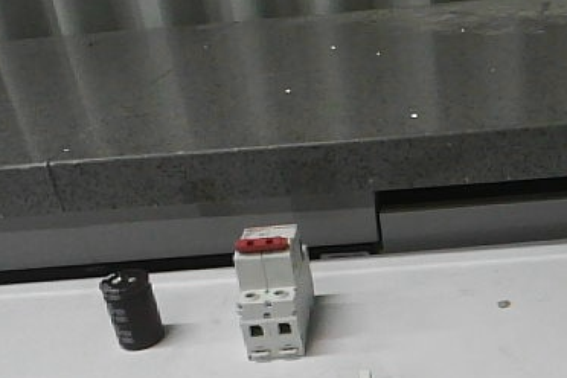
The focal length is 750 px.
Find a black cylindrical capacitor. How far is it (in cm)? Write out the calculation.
Location: (128, 291)
Edge pixels: (120, 271), (145, 347)
Apparent size = √((145 - 120)² + (347 - 271)²) = 80 px
True size ≈ 5.2 cm
Distance from the camera = focal length × true size / apparent size = 750 × 5.2 / 80 = 48.8 cm
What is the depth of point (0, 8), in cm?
107.0
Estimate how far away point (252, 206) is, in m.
0.566
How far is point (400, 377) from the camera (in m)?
0.443
